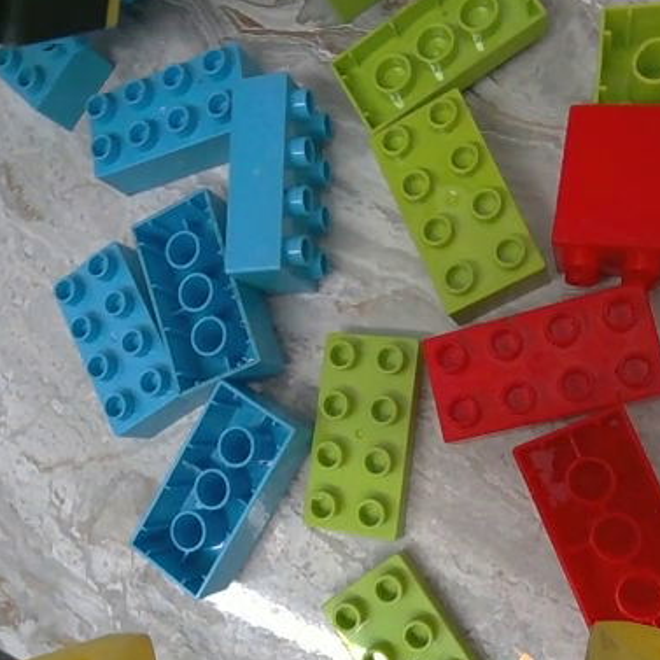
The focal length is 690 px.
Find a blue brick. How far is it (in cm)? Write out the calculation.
Location: (238, 463)
Opposite edges: (174, 466), (269, 519)
Span in the image = √((269 − 174)² + (519 − 466)²) = 109 px
Actual span ≈ 3.6 cm
Distance from the camera = focal length × actual span ÷ span in the image = 690 × 3.6 ÷ 109 = 22.8 cm
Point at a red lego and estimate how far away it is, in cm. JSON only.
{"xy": [624, 550], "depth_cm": 17.8}
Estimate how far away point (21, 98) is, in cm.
28.7
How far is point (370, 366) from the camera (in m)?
0.219
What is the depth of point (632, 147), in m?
0.177
